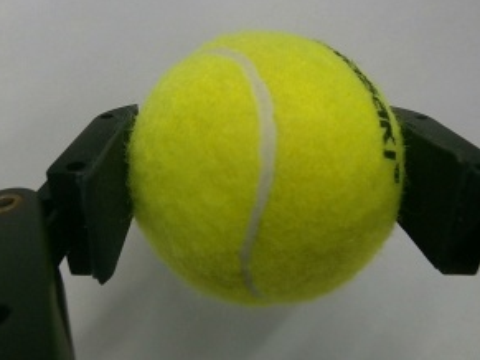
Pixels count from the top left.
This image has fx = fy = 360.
Estimate the camera's range to the tennis ball.
(A) 14.1 cm (B) 7.4 cm
Answer: B
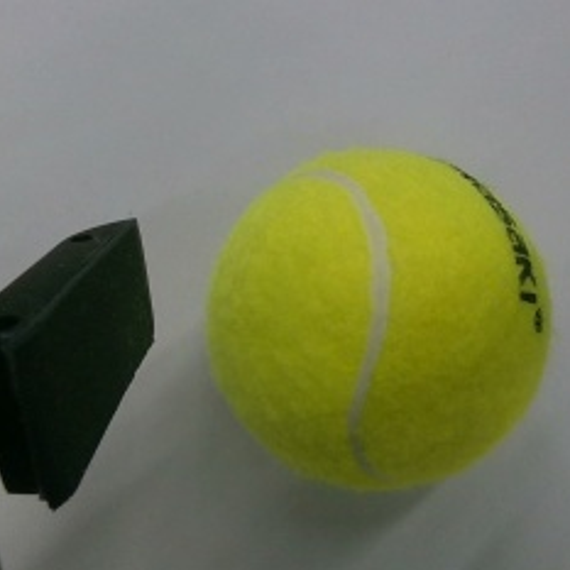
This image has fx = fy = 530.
Estimate the camera's range to the tennis ball.
(A) 13.6 cm (B) 7.7 cm
Answer: B
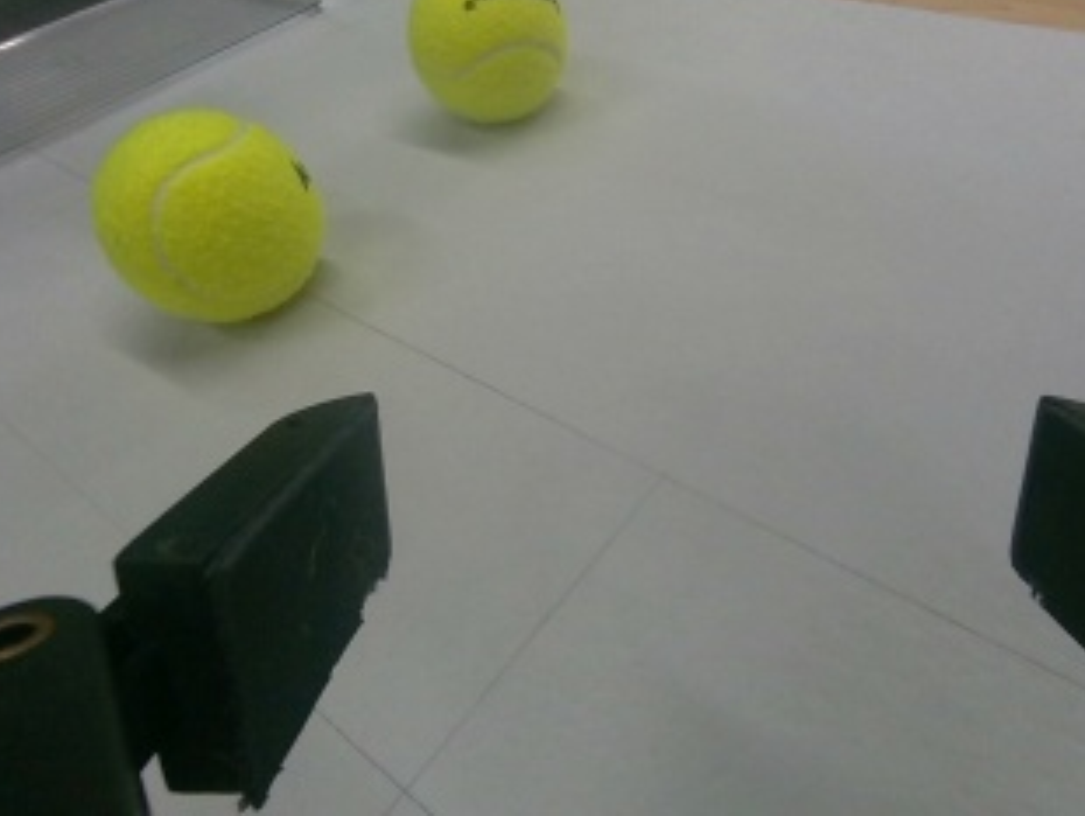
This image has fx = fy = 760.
Estimate the camera's range to the tennis ball @ (211, 215).
(A) 22.2 cm (B) 44.0 cm
Answer: A
